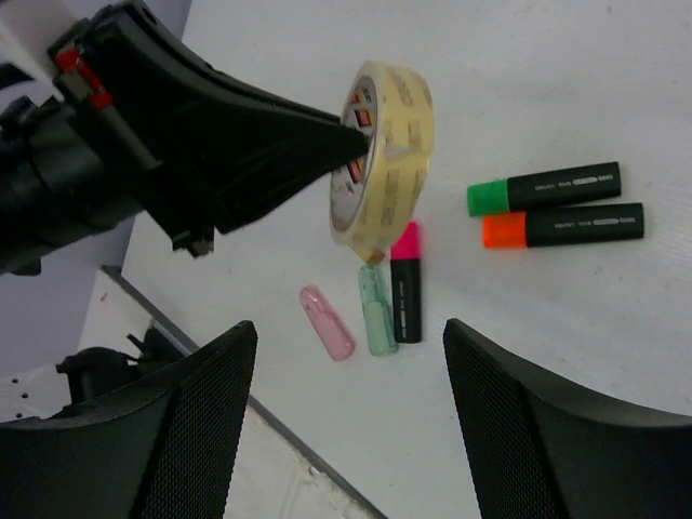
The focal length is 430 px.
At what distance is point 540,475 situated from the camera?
7.3 cm

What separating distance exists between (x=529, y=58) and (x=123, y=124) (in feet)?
0.992

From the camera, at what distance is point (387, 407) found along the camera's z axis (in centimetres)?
38.4

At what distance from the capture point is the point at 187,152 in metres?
0.167

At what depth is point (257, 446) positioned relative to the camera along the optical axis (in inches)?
18.51

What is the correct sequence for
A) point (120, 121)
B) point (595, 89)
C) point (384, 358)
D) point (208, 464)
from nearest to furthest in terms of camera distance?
point (208, 464) < point (120, 121) < point (595, 89) < point (384, 358)

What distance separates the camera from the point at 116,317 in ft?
2.227

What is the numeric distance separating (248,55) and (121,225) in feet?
1.244

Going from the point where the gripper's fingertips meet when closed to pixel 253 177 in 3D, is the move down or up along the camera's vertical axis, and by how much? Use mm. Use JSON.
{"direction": "up", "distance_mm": 56}

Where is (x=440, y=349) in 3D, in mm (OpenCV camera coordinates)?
(72, 70, 357)

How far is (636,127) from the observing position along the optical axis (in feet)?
0.931

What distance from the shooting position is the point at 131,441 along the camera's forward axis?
6.4cm

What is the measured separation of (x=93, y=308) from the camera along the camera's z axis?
0.728 m

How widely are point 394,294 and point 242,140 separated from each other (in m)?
0.228

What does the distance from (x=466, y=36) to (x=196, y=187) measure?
0.297 m

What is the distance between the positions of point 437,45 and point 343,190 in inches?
9.72

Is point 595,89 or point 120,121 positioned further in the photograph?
point 595,89

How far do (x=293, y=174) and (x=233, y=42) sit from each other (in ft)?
1.532

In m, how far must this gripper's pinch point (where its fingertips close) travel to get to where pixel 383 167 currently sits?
0.069

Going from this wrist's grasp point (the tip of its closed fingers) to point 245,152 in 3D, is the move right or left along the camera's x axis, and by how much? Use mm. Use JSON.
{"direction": "left", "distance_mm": 44}

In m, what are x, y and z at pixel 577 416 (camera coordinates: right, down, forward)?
(0.035, 0.023, 0.065)

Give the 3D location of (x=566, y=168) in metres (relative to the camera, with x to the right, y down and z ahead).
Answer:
(0.154, -0.071, 0.308)

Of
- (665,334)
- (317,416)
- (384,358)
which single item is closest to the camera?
(665,334)

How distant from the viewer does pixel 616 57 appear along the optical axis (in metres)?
0.293

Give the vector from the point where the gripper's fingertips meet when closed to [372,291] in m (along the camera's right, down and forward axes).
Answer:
(0.018, 0.005, 0.241)

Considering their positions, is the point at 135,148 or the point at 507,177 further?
the point at 507,177

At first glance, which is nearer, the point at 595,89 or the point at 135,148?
the point at 135,148
